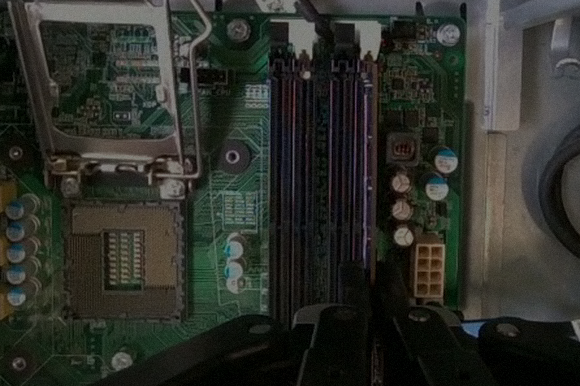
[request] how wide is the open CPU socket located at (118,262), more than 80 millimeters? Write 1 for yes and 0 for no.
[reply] 0
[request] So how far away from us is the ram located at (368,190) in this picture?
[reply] approx. 164 millimeters
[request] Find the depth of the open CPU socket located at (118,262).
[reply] approx. 178 millimeters
